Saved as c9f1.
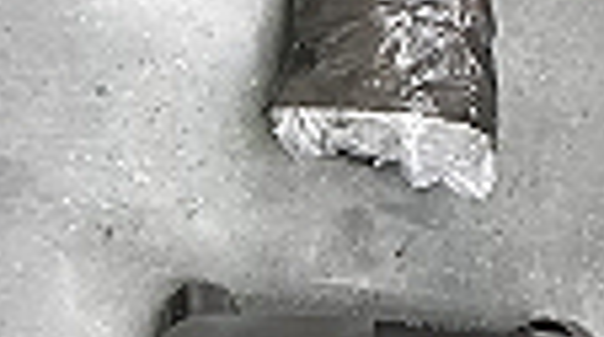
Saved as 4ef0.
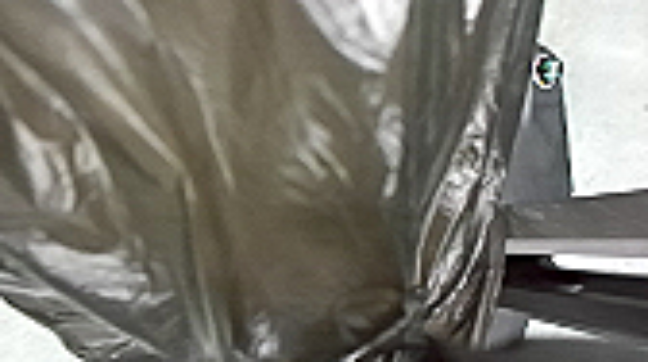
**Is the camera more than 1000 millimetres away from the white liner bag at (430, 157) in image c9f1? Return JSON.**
{"value": false}

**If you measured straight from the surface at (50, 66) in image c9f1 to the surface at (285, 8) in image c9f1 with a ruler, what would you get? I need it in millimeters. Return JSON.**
{"value_mm": 325}

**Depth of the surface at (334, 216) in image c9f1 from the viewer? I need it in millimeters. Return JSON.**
{"value_mm": 735}

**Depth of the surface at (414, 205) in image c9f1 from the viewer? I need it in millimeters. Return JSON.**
{"value_mm": 787}

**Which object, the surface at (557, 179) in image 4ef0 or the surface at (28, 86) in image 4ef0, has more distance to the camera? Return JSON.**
{"value": "surface at (557, 179) in image 4ef0"}

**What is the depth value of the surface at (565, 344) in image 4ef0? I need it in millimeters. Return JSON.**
{"value_mm": 105}

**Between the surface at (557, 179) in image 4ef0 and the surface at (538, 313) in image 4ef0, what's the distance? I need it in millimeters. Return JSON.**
{"value_mm": 412}

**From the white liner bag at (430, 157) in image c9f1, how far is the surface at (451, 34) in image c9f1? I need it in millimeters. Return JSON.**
{"value_mm": 146}

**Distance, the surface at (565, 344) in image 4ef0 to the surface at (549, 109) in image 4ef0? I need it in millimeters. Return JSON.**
{"value_mm": 563}

